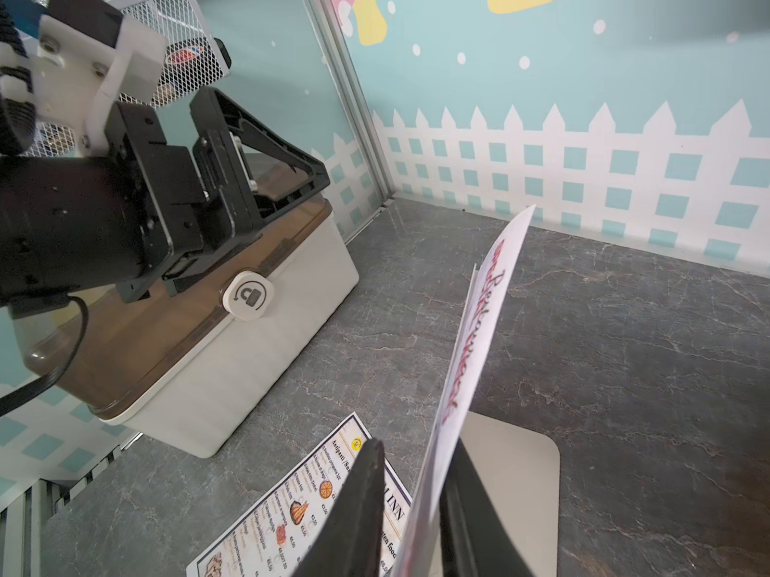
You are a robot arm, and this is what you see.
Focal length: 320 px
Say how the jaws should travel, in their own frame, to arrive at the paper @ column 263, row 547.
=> Left 14.6 centimetres, down 27.1 centimetres, forward 10.9 centimetres
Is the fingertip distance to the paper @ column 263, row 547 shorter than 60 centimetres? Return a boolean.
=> True
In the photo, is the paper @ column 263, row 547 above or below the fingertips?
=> Below
